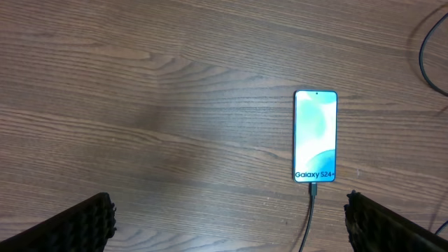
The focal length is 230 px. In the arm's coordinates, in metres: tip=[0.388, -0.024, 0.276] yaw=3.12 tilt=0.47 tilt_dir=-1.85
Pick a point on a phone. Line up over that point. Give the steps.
Phone: at (315, 101)
Going straight down, the gripper lands at: (201, 145)
Offset right in the image ≈ 0.190 m
Offset up in the image ≈ 0.076 m
Image right, in the arm's axes = (cos(yaw), sin(yaw)) = (cos(3.12), sin(3.12)) = (-1.000, 0.022)
Image up, in the arm's axes = (-sin(yaw), cos(yaw)) = (-0.022, -1.000)
Move = offset right × image right + offset up × image up = 0.190 × (-1.000, 0.022) + 0.076 × (-0.022, -1.000) = (-0.192, -0.072) m
New position = tip + move = (0.388, -0.024) + (-0.192, -0.072) = (0.196, -0.096) m
Distance to move = √((-0.192)² + (-0.072)²) = 0.205 m
Lined up before moving (within 0.02 m)? 0.205 ≥ 0.02, so no
